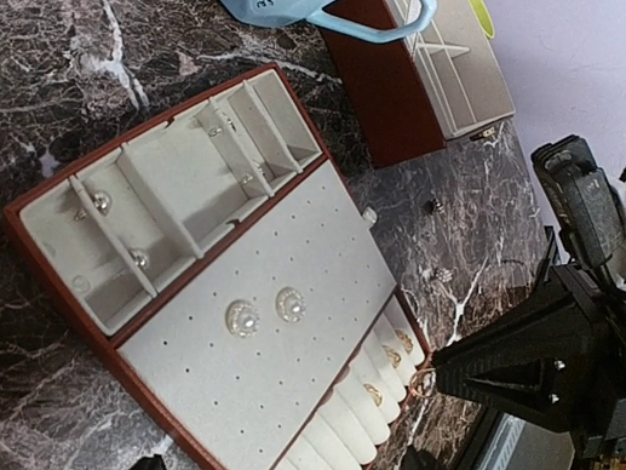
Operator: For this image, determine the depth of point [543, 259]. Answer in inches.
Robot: 24.6 in
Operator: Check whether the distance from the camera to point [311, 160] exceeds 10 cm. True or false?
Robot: true
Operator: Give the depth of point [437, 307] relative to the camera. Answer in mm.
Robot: 332 mm
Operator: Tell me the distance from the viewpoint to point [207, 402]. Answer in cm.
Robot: 15.0 cm
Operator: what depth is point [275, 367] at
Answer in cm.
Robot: 17.6 cm
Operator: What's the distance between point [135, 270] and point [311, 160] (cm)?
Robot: 11.2 cm
